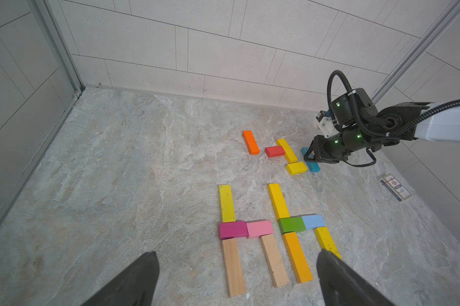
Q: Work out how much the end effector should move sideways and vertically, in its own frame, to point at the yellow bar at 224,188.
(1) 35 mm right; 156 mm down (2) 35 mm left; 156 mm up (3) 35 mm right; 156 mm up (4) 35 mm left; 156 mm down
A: 4
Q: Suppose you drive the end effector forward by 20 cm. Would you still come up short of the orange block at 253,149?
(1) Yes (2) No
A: 1
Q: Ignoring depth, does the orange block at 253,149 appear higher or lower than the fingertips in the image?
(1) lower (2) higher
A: 2
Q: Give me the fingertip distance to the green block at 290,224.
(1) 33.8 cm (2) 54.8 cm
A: 1
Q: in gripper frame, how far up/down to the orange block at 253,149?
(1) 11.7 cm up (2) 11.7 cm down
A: 2
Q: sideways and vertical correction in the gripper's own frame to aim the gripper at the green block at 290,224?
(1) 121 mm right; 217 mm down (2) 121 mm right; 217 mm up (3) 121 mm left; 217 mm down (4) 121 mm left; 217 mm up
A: 1
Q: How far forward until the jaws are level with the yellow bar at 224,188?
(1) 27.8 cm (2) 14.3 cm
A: 1
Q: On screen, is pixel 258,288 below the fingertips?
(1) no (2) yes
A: 2
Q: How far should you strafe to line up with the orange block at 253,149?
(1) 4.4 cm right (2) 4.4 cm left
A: 1
